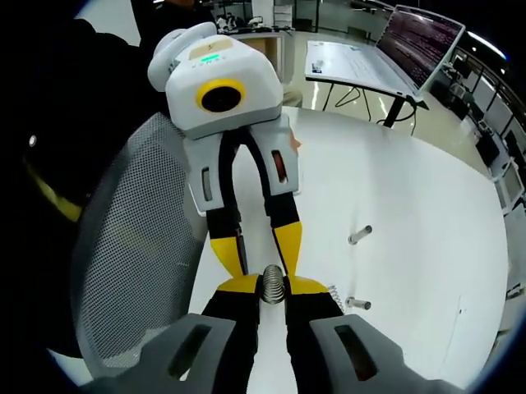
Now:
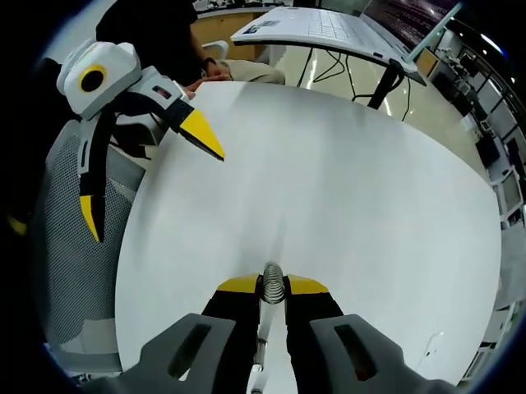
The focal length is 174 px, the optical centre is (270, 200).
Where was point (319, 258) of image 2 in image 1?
[379, 230]
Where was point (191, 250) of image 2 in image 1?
hidden
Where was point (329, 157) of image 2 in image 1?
[372, 165]
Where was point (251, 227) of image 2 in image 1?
[335, 212]
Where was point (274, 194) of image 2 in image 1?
[344, 190]
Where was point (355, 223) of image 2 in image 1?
[395, 207]
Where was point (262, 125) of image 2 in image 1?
[324, 143]
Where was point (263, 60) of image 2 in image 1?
hidden
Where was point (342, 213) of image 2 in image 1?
[386, 201]
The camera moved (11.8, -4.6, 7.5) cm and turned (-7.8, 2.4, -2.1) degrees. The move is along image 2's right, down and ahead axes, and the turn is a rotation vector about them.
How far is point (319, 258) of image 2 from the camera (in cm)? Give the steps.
Same point in image 1: (379, 230)
Lens distortion: too large to triangulate
Depth by eye ≈ 19.4 cm
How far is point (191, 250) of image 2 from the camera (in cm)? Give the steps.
Same point in image 1: hidden, so can't triangulate
Depth by eye ≈ 19.5 cm
